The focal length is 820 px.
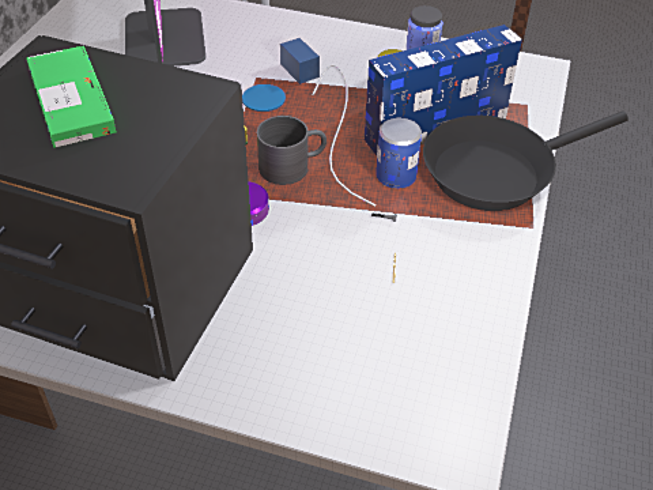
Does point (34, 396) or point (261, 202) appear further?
point (34, 396)

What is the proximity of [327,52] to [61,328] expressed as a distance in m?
0.88

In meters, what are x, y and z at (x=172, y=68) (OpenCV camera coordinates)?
(-0.217, -0.248, 1.152)

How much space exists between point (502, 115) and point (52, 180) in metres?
0.93

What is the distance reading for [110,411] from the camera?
2.23 metres

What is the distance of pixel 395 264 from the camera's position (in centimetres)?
135.3

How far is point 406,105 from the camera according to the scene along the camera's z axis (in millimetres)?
1474

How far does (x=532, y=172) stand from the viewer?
59.50 inches

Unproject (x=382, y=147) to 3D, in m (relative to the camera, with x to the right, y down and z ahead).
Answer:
(0.099, -0.170, 1.426)

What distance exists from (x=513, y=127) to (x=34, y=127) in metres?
0.88

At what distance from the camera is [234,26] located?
1843 millimetres

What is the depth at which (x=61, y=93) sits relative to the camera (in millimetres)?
1075

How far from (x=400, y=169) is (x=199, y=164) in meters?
0.48

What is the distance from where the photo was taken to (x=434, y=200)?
4.796ft

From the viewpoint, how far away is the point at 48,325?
119.4 cm

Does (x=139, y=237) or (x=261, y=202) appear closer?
(x=139, y=237)

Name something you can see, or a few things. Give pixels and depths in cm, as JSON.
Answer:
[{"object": "coaster", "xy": [263, 97], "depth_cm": 165.6}, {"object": "pan", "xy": [497, 159], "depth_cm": 153.4}, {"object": "box", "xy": [442, 82], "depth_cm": 147.4}, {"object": "monitor", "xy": [176, 21], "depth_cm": 183.6}]

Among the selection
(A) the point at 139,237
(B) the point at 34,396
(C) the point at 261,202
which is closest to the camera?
(A) the point at 139,237
